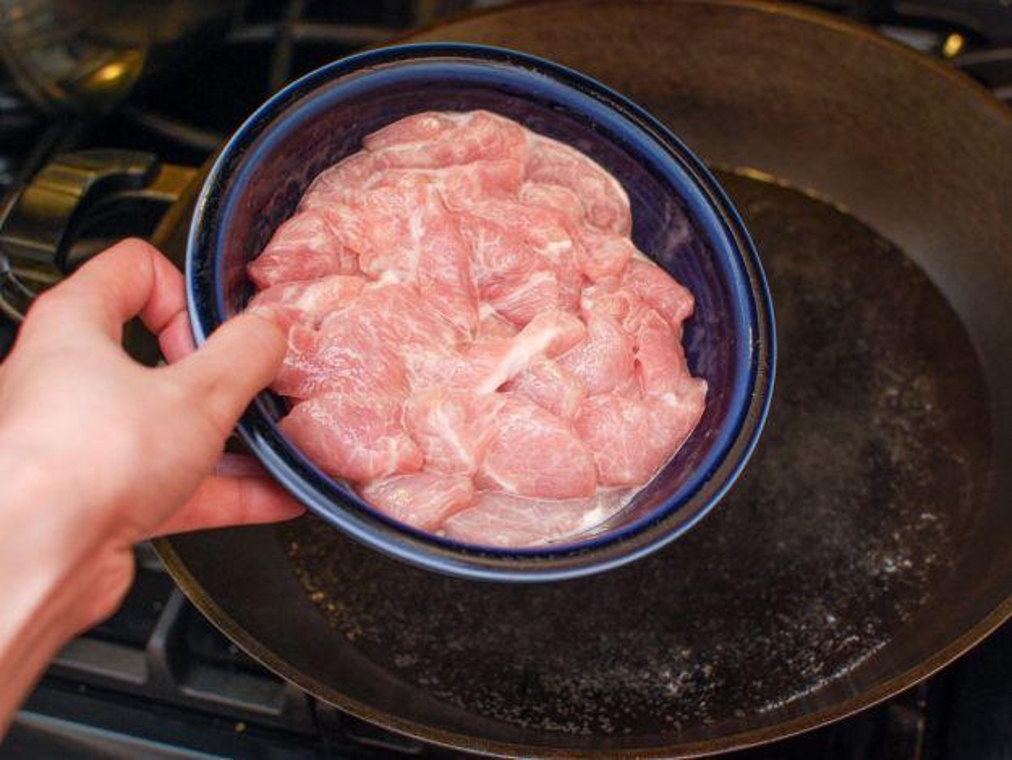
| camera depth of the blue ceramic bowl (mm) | 408 |
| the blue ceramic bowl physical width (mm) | 155 |
